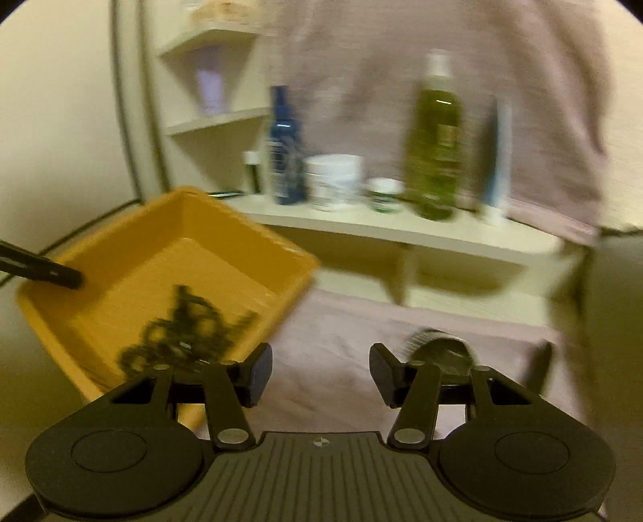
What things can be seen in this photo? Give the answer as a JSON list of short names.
["yellow tray", "dark tangled item", "blue bottle", "green bottle", "white tub", "small jar", "upright tube", "white shelf", "pinkish cloth", "round brush-like item with dark handle", "black gripper"]
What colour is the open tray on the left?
Yellow-orange
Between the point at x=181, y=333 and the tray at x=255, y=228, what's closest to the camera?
the point at x=181, y=333
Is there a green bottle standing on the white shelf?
Yes, there is.
